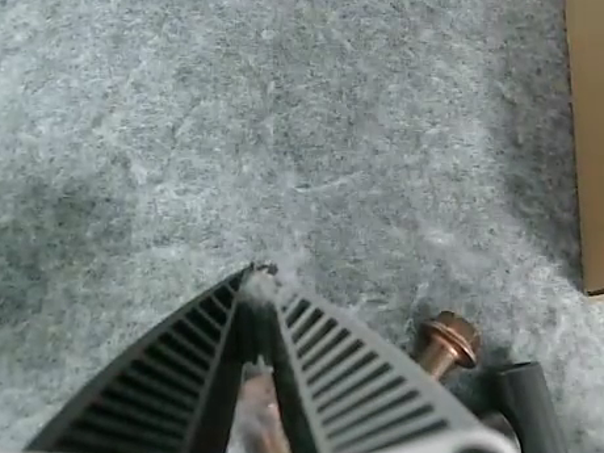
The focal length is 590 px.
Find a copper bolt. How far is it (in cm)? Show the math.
Location: (448, 342)
Endpoints: (425, 323), (469, 368)
Span in the image = √((469 − 425)² + (368 − 323)²) = 63 px
True span ≈ 1.8 cm
Distance = focal length × true span ÷ span in the image = 590 × 1.8 ÷ 63 = 16.9 cm
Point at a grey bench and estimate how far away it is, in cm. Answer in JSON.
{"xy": [138, 79], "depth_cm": 20.3}
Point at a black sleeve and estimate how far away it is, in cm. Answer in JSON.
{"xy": [531, 414], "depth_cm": 17.7}
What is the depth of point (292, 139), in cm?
20.7
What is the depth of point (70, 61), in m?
0.20
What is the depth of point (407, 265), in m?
0.20
